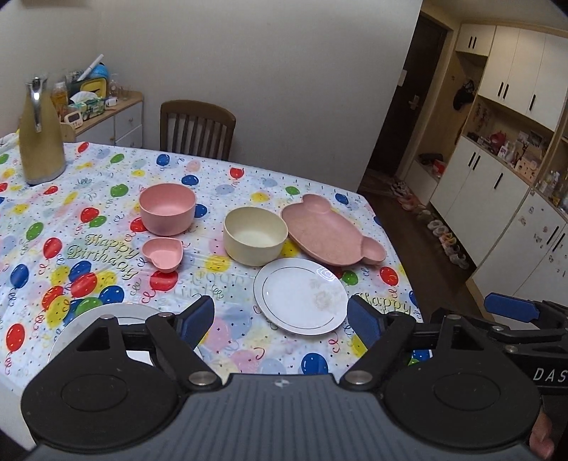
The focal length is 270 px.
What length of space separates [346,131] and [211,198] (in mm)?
995

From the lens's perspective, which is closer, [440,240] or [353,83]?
[353,83]

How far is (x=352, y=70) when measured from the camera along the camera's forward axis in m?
1.090

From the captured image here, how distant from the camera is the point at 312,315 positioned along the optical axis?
393 mm

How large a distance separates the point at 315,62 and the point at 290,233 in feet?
3.347

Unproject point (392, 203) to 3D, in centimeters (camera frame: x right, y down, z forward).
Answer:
(114.9, -33.9, 257.0)

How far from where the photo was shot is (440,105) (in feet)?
7.768

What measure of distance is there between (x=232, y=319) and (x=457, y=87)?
3.316m

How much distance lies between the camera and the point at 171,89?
1.128 metres

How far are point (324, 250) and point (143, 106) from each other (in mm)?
1271

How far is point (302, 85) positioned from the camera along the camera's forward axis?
1151mm

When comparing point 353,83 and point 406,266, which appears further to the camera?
point 406,266

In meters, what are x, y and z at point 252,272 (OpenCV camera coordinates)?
(-0.047, 0.059, 0.436)

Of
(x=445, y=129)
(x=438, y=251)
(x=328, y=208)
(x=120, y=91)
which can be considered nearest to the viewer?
(x=328, y=208)

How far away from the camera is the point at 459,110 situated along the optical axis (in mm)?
2334

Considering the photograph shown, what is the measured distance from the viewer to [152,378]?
0.055 metres

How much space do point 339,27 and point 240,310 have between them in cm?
128.5

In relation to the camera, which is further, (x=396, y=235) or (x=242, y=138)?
(x=396, y=235)

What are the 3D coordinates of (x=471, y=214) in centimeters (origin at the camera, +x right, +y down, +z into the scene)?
(163.0, -19.3, 184.4)

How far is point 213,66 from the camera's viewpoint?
3.531 feet

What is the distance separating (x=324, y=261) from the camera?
1.562ft

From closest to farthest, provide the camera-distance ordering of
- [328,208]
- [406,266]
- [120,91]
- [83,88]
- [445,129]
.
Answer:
[328,208], [83,88], [120,91], [406,266], [445,129]

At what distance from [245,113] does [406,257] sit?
1.548m
